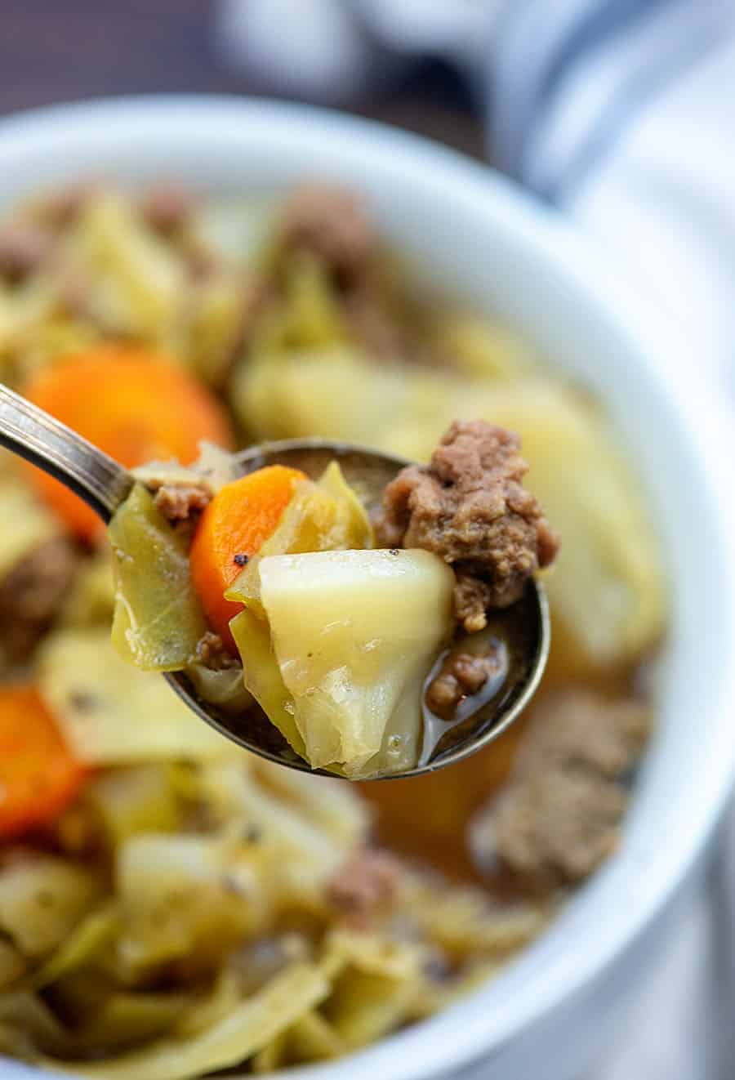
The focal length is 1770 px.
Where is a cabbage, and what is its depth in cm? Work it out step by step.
Pixel: (153, 587)
Edge pixels: (135, 486), (167, 670)
Size in the image = √((167 − 135)² + (670 − 486)²) = 187 px
Real size ≈ 2.0 cm
Depth = focal length × real size ÷ size in the image = 1770 × 2.0 ÷ 187 = 18.9 cm
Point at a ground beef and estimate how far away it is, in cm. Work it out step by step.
Pixel: (473, 517)
Edge pixels: (443, 439), (507, 604)
Size in the image = √((507 − 443)² + (604 − 439)²) = 177 px
Real size ≈ 1.9 cm
Depth = focal length × real size ÷ size in the image = 1770 × 1.9 ÷ 177 = 19.0 cm
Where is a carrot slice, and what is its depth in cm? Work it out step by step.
Pixel: (124, 416)
Edge pixels: (31, 468), (204, 388)
Size in the image = √((204 − 31)² + (468 − 388)²) = 191 px
Real size ≈ 3.0 cm
Depth = focal length × real size ÷ size in the image = 1770 × 3.0 ÷ 191 = 27.8 cm
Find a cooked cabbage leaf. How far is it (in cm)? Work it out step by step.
Pixel: (116, 705)
Edge pixels: (40, 656), (215, 755)
Size in the image = √((215 − 40)² + (755 − 656)²) = 201 px
Real size ≈ 2.8 cm
Depth = focal length × real size ÷ size in the image = 1770 × 2.8 ÷ 201 = 24.7 cm
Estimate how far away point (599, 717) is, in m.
0.260
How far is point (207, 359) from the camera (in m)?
0.283
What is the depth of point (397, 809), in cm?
26.3
